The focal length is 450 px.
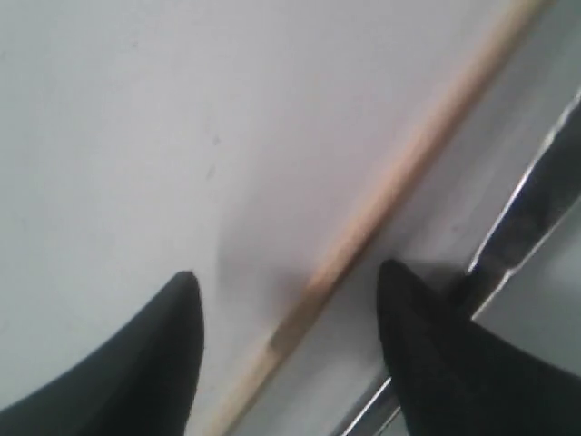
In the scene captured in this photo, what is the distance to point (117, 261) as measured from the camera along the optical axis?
14.5cm

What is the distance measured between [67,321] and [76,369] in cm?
8.3

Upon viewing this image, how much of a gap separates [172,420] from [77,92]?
3.68 inches

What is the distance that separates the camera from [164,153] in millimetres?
131

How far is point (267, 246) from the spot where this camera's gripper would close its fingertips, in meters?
0.03

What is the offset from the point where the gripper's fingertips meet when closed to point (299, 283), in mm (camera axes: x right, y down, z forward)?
(1, -8, 15)

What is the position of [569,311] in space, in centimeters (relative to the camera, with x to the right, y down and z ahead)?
(7.7, 3.1, 12.4)

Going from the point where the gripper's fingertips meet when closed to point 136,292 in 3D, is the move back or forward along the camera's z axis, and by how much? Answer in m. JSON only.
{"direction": "forward", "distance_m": 0.027}

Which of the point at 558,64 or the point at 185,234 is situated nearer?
the point at 558,64

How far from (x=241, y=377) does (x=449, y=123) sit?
102 millimetres

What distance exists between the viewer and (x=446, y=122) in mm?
114

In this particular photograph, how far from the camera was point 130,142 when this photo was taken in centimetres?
13.3

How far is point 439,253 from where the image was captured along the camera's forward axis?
123mm

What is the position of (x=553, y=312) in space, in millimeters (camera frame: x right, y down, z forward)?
(72, 31, 124)

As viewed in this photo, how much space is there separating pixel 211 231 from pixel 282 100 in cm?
4.5

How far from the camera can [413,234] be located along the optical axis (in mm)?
123

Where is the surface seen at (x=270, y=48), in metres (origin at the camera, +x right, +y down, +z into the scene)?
(-0.005, -0.039, 0.117)

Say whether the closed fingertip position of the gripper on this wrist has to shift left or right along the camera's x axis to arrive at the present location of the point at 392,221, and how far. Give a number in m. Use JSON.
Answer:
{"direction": "right", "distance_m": 0.027}

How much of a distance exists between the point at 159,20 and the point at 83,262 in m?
0.08

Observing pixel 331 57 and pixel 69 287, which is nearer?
pixel 331 57

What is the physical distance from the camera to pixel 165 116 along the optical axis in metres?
0.13

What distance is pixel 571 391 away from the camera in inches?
2.47

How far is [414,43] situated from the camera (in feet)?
0.36

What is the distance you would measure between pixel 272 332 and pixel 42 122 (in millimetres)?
96

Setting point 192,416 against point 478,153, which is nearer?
point 478,153
